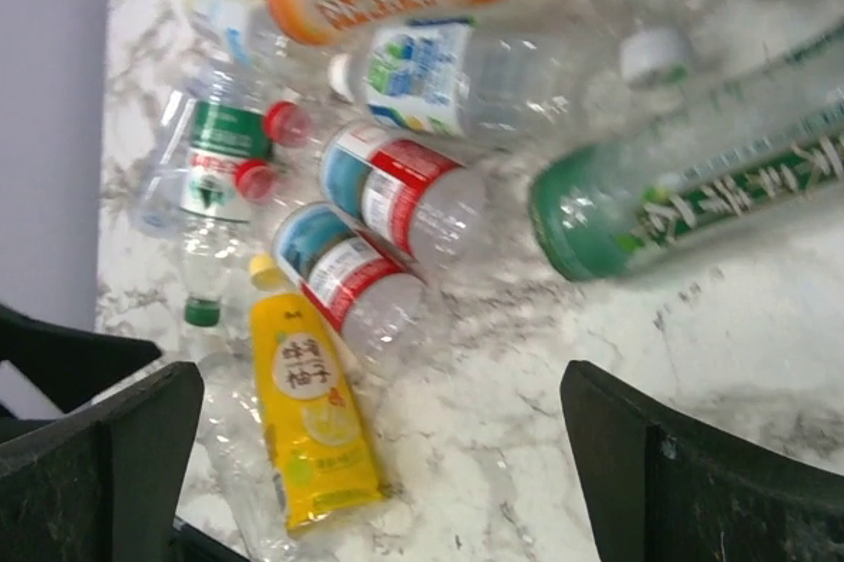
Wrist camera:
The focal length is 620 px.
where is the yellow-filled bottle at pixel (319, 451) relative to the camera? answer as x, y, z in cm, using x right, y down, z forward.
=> [-5.7, 10.3, 40.8]
